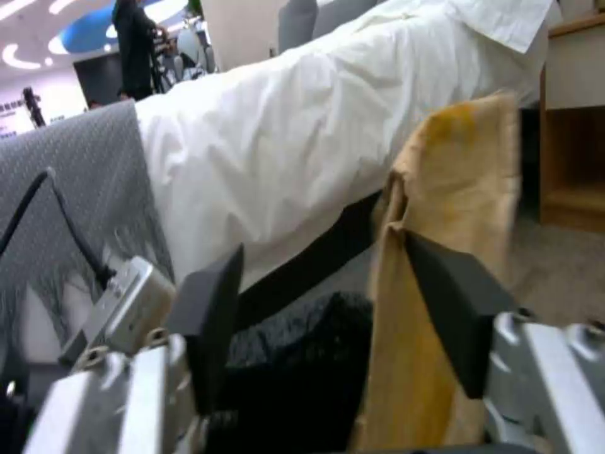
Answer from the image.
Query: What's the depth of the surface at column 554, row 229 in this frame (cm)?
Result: 92.1 cm
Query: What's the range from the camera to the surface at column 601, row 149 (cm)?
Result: 104.2 cm
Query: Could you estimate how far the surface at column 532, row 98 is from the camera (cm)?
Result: 87.9 cm
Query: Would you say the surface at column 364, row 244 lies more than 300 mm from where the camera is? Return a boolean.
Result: True
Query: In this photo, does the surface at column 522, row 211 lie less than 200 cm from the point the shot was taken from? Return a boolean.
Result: True
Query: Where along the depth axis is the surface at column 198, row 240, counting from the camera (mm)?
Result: 466 mm
